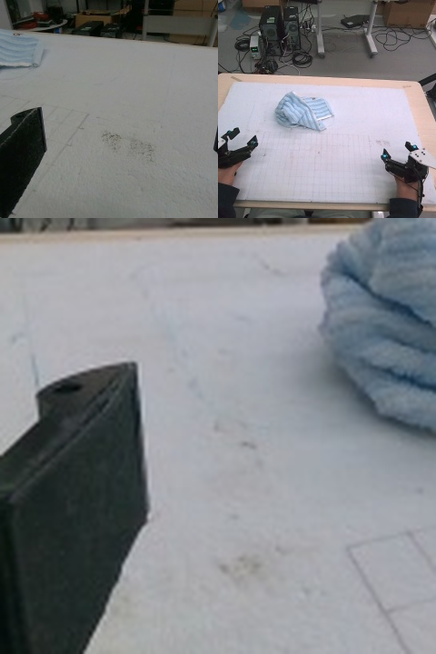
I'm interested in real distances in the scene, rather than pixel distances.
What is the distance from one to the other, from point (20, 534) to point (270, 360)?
0.218 metres

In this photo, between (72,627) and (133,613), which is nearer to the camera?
(72,627)

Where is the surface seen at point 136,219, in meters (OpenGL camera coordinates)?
(-0.278, 0.756, -2.444)

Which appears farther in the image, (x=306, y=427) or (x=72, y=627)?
(x=306, y=427)

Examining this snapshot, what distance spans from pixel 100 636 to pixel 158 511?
0.144ft

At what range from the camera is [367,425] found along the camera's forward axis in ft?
0.795

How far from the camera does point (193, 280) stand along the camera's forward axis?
0.351 metres

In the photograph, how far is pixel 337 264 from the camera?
0.264m

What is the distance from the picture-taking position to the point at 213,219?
241.2 centimetres

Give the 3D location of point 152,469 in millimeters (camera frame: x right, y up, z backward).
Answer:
(-19, -10, -220)

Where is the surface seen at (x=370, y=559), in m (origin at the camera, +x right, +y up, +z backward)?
(0.041, -0.033, -0.187)

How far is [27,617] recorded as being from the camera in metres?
0.073

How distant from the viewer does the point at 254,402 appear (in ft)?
0.832

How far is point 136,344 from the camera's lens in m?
0.290

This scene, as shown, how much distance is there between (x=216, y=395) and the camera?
0.257 metres

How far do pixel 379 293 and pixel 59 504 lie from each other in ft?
0.599

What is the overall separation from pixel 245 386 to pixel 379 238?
7.4cm

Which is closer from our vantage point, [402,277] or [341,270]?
[402,277]

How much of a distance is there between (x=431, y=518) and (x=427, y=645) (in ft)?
0.156

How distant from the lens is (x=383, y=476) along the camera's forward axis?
0.218 metres

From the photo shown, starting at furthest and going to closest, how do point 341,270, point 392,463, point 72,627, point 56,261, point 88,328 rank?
point 56,261
point 88,328
point 341,270
point 392,463
point 72,627

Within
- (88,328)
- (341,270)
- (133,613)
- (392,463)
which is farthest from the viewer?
(88,328)
